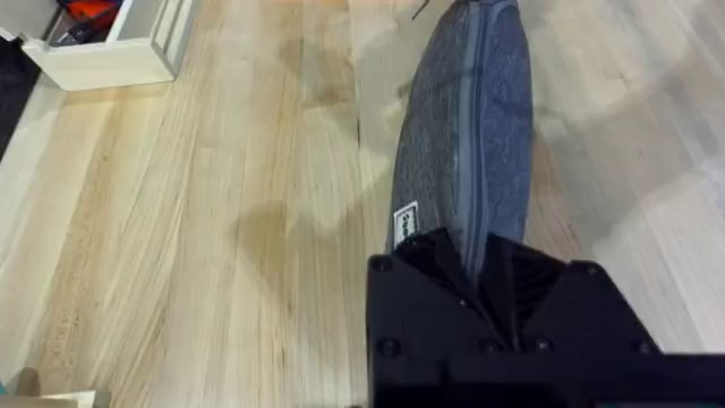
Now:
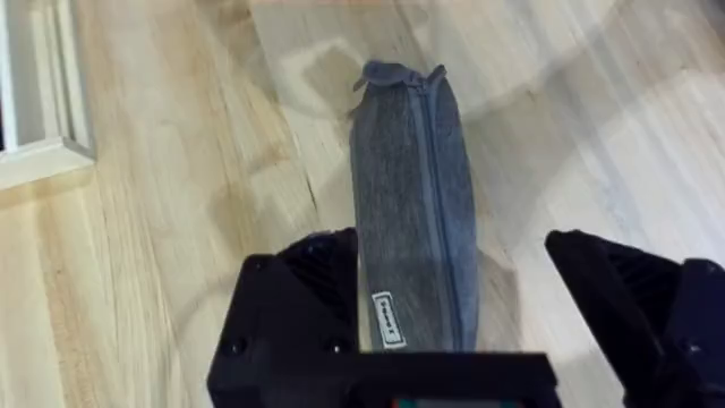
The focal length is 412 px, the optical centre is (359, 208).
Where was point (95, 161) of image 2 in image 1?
[174, 78]
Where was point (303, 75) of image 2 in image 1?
[380, 37]
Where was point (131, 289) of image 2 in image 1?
[159, 185]
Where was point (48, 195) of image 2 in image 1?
[124, 98]
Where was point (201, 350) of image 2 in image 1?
[198, 255]
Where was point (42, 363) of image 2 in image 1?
[54, 231]
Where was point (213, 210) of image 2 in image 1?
[259, 132]
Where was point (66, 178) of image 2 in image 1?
[145, 87]
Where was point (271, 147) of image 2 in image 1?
[332, 89]
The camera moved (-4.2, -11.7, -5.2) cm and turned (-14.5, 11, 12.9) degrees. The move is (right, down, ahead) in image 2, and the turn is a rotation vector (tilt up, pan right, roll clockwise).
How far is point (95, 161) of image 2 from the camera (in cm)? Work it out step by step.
Match in image 1: (174, 78)
Lens distortion: small
Without the rotation = (174, 78) rotated by (14.5, -11, -12.9) degrees = (-8, -7)
Parallax in y = -7 − 161 = -168 px
Pixels from centre = -7 − 208 = -215 px
Depth = (focal length × move down − pixels from centre × move ahead) / parallax = (412 × (-11.7) − (-215) × (-5.2)) / (-168) = (-4820.4 − 1118) / (-168) = -5938.4 / (-168) = 35.3 cm
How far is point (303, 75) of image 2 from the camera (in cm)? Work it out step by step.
Match in image 1: (380, 37)
Lens distortion: small
Without the rotation = (380, 37) rotated by (14.5, -11, -12.9) degrees = (239, -98)
Parallax in y = -98 − 75 = -173 px
Pixels from centre = -98 − 208 = -306 px
Depth = (focal length × move down − pixels from centre × move ahead) / parallax = (412 × (-11.7) − (-306) × (-5.2)) / (-173) = (-4820.4 − 1591.2) / (-173) = -6411.6 / (-173) = 37.1 cm
